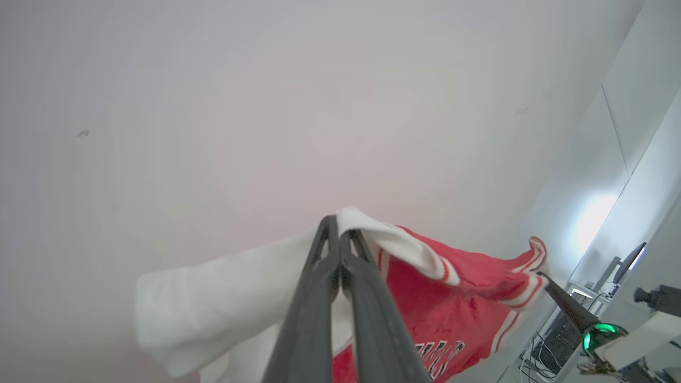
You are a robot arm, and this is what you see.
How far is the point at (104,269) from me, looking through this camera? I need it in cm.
23.9
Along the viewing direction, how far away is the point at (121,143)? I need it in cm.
22.1
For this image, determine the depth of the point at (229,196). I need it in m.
0.279
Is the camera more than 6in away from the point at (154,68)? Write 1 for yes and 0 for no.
1
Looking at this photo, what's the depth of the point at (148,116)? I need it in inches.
8.9
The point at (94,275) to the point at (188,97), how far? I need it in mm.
189
